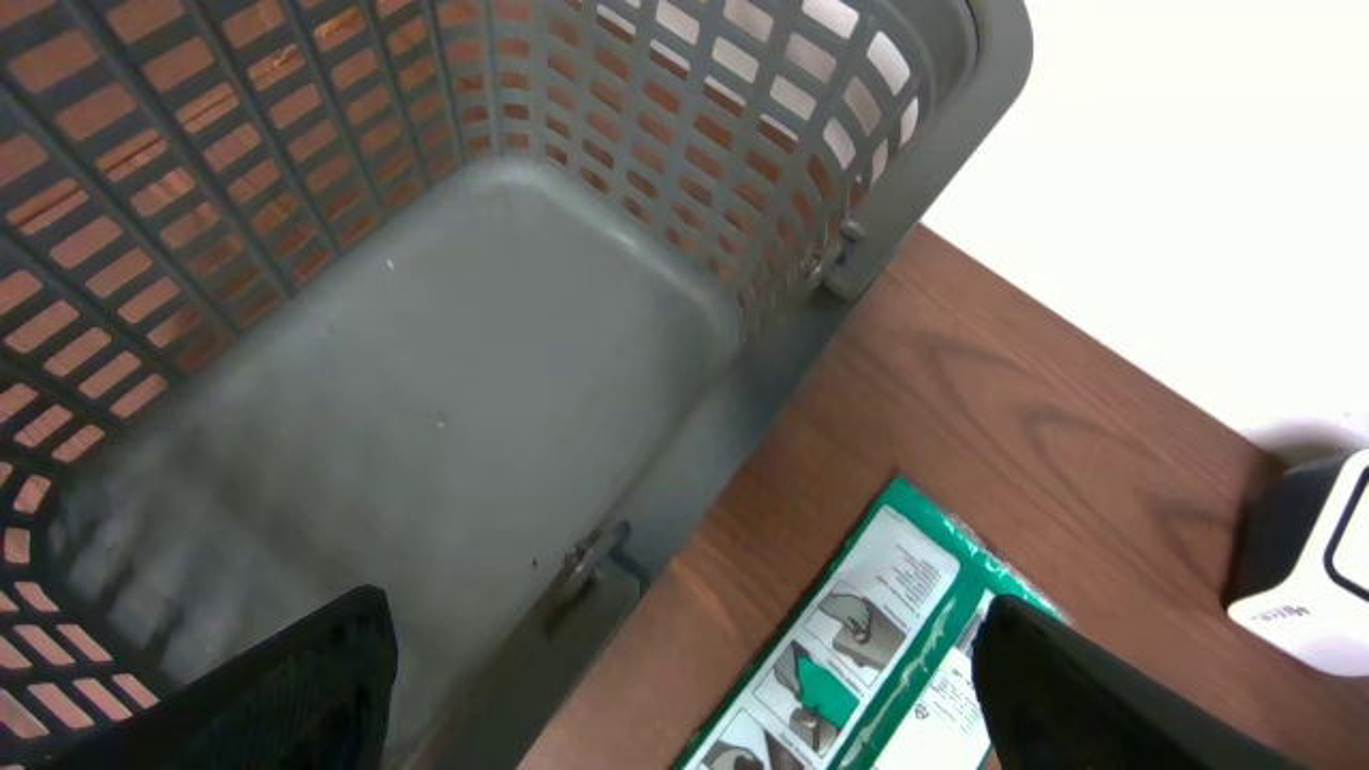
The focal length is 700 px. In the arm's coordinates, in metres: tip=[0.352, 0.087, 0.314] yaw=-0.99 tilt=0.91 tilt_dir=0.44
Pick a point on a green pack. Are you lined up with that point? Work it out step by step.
Green pack: pixel (852, 698)
Spot straight below the gripper: (579, 693)
Offset right in the image ≈ 0.152 m
Offset up in the image ≈ -0.002 m
Image right, in the arm's axes = (cos(yaw), sin(yaw)) = (cos(-0.99), sin(-0.99)) = (0.549, -0.836)
Image up, in the arm's axes = (-sin(yaw), cos(yaw)) = (0.836, 0.549)
Move = offset right × image right + offset up × image up = 0.152 × (0.549, -0.836) + (-0.002) × (0.836, 0.549) = (0.082, -0.128) m
Target = tip + move = (0.352, 0.087) + (0.082, -0.128) = (0.434, -0.041) m
Distance to move = √(0.082² + (-0.128)²) = 0.152 m
Lined up (within 0.02 m)? 0.152 ≥ 0.02, so no
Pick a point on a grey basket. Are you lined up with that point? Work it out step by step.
Grey basket: pixel (591, 174)
Spot straight below the gripper: (579, 693)
Offset right in the image ≈ -0.018 m
Offset up in the image ≈ 0.320 m
Image right, in the arm's axes = (cos(yaw), sin(yaw)) = (cos(-0.99), sin(-0.99)) = (0.549, -0.836)
Image up, in the arm's axes = (-sin(yaw), cos(yaw)) = (0.836, 0.549)
Move = offset right × image right + offset up × image up = -0.018 × (0.549, -0.836) + 0.320 × (0.836, 0.549) = (0.258, 0.191) m
Target = tip + move = (0.352, 0.087) + (0.258, 0.191) = (0.610, 0.278) m
Distance to move = √(0.258² + 0.191²) = 0.321 m
Lined up (within 0.02 m)? 0.321 ≥ 0.02, so no
